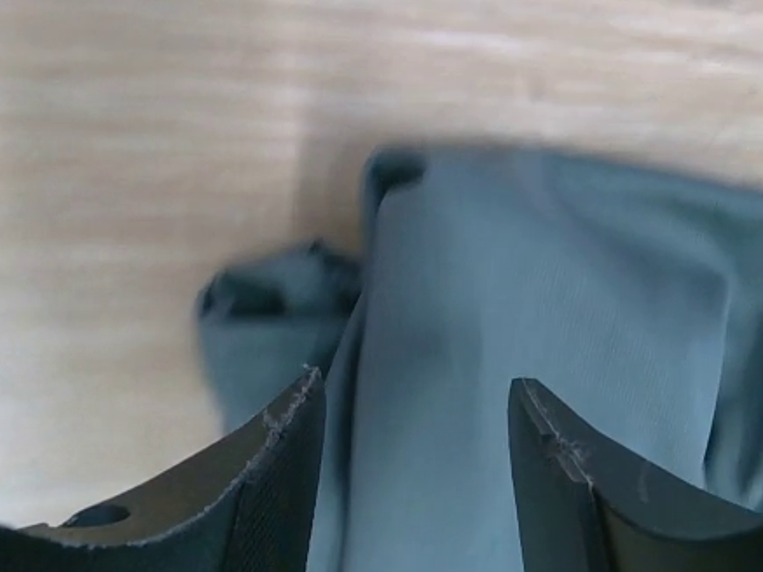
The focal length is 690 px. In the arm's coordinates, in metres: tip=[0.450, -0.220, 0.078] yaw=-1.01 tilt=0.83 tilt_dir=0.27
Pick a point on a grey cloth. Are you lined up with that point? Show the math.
Grey cloth: at (751, 337)
Spot straight below the gripper: (391, 370)
Offset right in the picture ~ 0.125 m
Offset up in the picture ~ 0.002 m
Picture right, in the arm's axes = (cos(yaw), sin(yaw)) = (cos(-1.01), sin(-1.01)) = (0.532, -0.847)
Picture up, in the arm's axes = (-sin(yaw), cos(yaw)) = (0.847, 0.532)
Move = offset right * picture right + offset up * picture up = 0.125 * (0.532, -0.847) + 0.002 * (0.847, 0.532) = (0.068, -0.105) m
Target = tip + move = (0.450, -0.220) + (0.068, -0.105) = (0.518, -0.325) m
Length of the move = sqrt(0.068**2 + (-0.105)**2) = 0.125 m
Lined up (within 0.02 m)? 0.125 >= 0.02, so no
